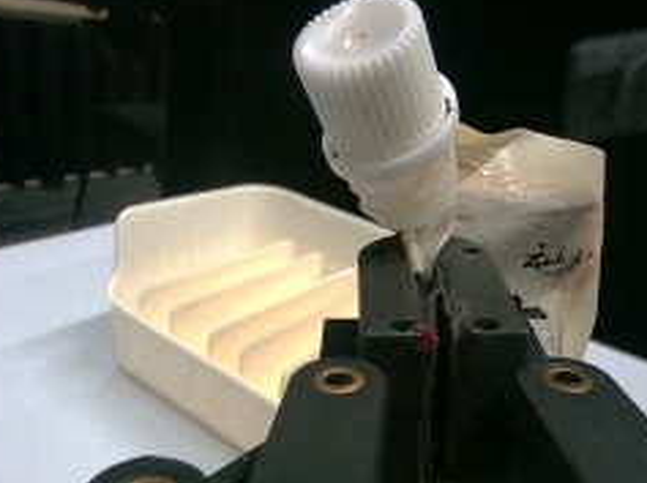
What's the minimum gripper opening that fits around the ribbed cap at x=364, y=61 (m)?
approximately 0.017 m

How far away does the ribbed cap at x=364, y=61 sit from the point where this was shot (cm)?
approximately 7.6 cm

